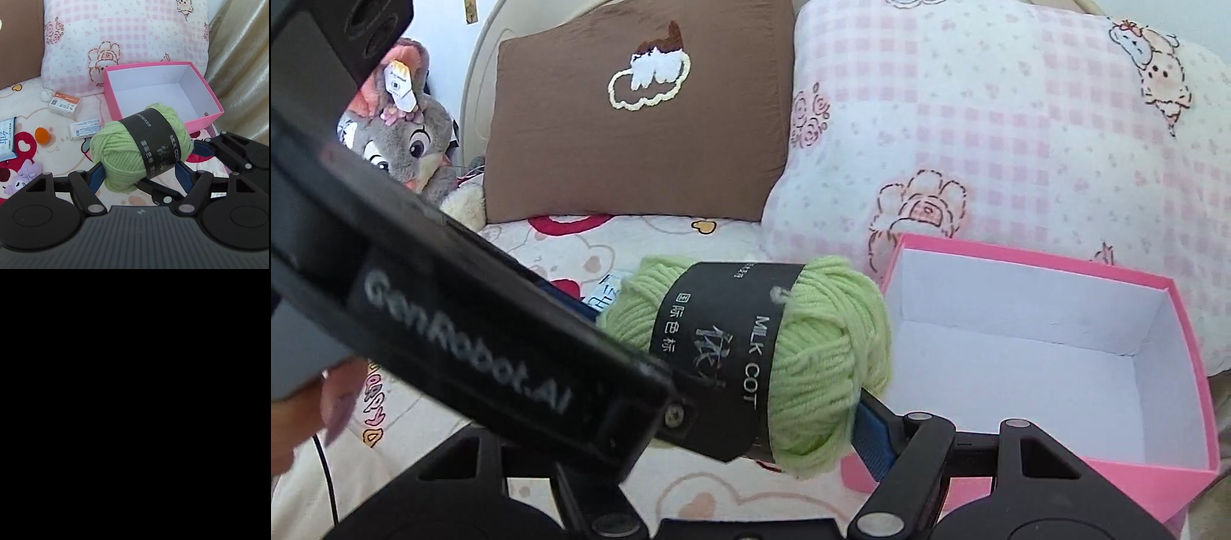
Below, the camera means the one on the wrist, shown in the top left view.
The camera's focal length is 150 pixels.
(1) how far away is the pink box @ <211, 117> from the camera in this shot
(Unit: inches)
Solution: 15.0 inches.
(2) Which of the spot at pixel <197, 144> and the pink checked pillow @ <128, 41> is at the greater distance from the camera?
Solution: The pink checked pillow @ <128, 41>.
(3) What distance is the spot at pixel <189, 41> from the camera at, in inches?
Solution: 18.1 inches.
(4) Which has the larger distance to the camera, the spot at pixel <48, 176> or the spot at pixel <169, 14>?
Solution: The spot at pixel <169, 14>.
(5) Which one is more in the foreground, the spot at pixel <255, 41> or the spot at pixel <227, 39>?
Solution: The spot at pixel <255, 41>.
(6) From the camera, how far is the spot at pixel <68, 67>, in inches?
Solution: 14.3 inches.
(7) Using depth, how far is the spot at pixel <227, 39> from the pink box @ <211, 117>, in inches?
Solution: 19.9 inches.
